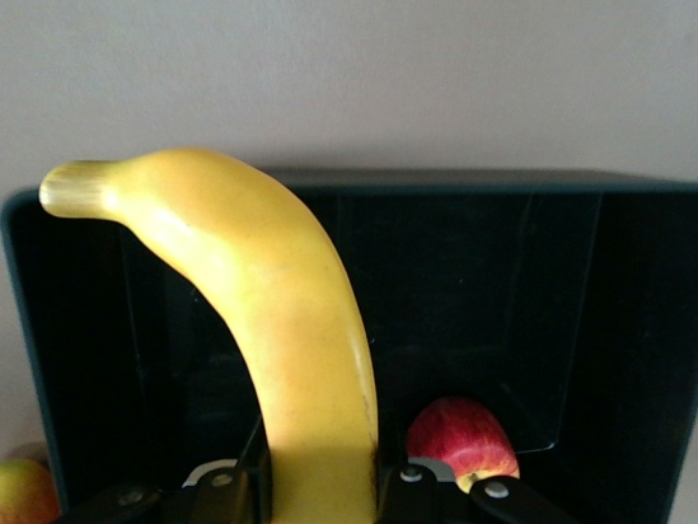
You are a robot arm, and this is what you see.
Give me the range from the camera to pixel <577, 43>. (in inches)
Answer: 11.3 in
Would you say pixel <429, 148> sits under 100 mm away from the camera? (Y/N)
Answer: N
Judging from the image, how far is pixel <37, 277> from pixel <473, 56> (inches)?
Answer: 9.7 in
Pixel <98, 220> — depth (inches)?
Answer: 9.9 in
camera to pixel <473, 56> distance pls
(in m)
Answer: 0.280 m
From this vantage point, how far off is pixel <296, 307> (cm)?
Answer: 12.6 cm
